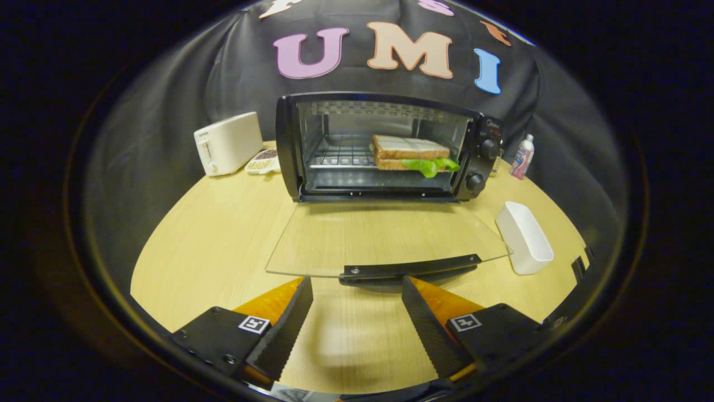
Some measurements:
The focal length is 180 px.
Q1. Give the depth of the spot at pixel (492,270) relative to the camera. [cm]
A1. about 19.5 centimetres

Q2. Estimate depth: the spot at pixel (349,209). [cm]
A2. about 30.3 centimetres

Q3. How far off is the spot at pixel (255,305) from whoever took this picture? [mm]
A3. about 84 millimetres

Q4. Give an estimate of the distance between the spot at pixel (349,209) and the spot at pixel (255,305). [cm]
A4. about 23.4 centimetres

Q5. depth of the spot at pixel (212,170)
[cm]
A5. about 37.0 centimetres

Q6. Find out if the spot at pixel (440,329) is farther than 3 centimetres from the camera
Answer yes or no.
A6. yes

